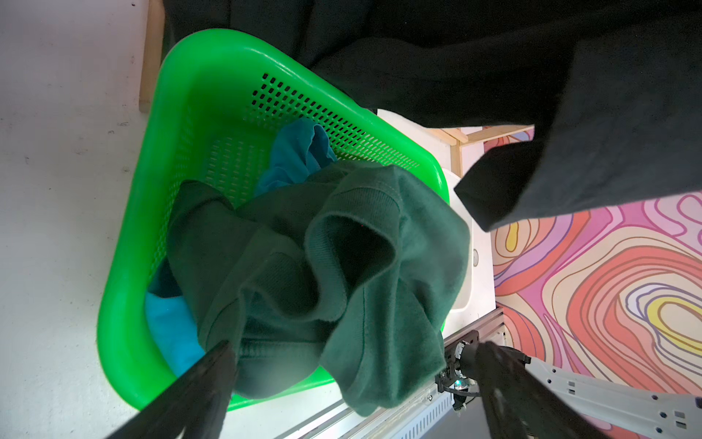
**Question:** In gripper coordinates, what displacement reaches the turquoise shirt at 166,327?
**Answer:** left: 11.7 centimetres, down: 4.0 centimetres, forward: 4.6 centimetres

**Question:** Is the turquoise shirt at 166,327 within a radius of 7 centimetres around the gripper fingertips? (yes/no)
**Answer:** no

